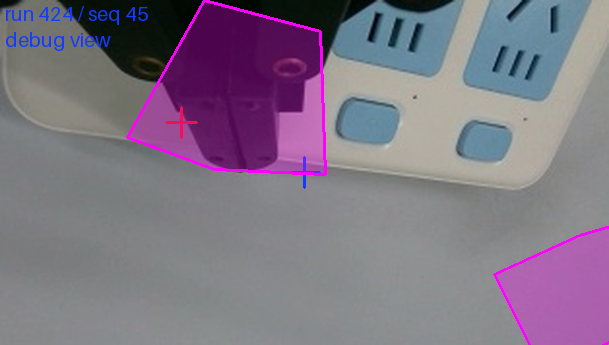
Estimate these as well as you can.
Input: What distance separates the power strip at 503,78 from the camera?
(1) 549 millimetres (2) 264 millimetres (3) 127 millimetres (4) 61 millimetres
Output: 3
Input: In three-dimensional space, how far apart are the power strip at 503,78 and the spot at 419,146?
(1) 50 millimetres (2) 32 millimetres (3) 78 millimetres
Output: 2
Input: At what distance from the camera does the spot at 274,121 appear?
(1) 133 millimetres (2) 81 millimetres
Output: 2
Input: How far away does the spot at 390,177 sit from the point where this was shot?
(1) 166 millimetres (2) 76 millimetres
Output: 1
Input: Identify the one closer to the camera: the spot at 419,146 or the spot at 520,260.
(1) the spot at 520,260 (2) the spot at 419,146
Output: 2
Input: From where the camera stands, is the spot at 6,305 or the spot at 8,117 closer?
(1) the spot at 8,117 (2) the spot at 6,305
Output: 1
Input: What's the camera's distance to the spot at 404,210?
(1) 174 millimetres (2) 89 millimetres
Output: 1
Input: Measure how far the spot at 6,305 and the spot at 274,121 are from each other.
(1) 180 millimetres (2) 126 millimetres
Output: 2
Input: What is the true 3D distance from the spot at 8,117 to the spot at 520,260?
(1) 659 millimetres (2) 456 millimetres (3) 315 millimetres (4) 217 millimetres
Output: 4
